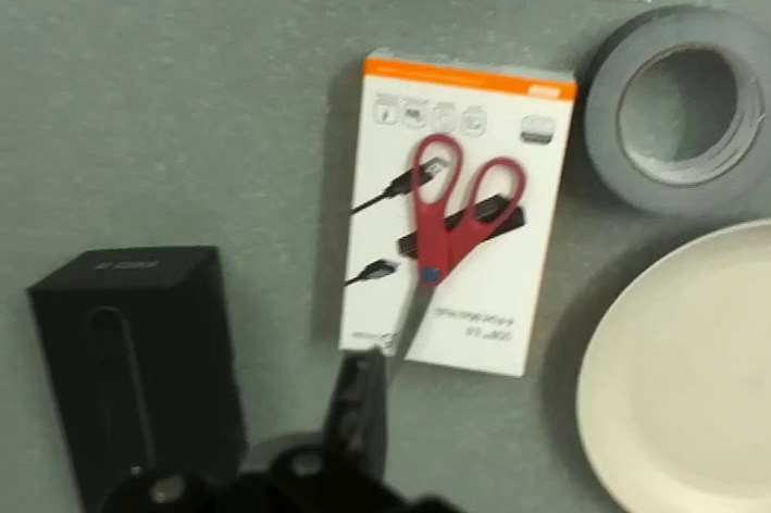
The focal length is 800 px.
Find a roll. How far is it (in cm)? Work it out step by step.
Pixel: (693, 184)
Edge pixels: (670, 213), (708, 9)
Apparent size = sqrt((708 - 670)^2 + (213 - 9)^2) = 208 px
Actual size: about 11.8 cm
Distance = focal length * actual size / apparent size = 800 * 11.8 / 208 = 45.4 cm
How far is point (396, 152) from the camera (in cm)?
49.8
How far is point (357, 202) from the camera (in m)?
0.514
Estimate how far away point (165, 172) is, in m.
0.572
